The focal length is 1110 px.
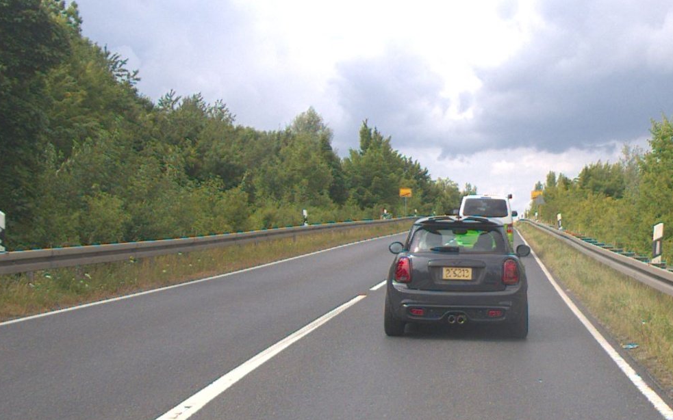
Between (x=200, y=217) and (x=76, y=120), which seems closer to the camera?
(x=200, y=217)

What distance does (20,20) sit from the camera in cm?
2122

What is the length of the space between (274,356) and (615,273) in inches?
485

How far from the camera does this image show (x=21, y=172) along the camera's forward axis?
21.4 m

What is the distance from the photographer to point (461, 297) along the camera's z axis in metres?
12.6

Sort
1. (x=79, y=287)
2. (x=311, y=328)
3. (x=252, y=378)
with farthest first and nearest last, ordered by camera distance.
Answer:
(x=79, y=287)
(x=311, y=328)
(x=252, y=378)

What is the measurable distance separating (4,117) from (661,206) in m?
17.6

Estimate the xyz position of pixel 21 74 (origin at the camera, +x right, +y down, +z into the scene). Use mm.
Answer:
(-5860, -2433, 21559)

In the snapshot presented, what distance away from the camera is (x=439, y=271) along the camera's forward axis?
12666 mm

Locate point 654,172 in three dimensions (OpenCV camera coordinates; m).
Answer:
(8.82, -1.00, 29.92)

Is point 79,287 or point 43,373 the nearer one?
point 43,373

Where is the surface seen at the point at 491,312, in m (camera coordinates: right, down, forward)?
(1.76, 1.13, 12.51)

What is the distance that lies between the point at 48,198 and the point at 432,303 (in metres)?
12.5

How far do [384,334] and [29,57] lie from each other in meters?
11.0

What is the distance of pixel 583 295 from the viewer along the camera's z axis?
19891mm

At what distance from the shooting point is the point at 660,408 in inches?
335

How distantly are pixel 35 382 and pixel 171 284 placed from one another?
12067 mm

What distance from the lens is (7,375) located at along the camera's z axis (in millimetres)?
10263

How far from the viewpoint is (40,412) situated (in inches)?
331

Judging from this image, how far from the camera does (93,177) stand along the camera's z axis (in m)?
27.2

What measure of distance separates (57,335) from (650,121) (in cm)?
2404

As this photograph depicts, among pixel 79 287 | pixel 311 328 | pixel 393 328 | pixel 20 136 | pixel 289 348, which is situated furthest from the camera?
pixel 20 136

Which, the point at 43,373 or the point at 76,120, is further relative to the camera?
the point at 76,120
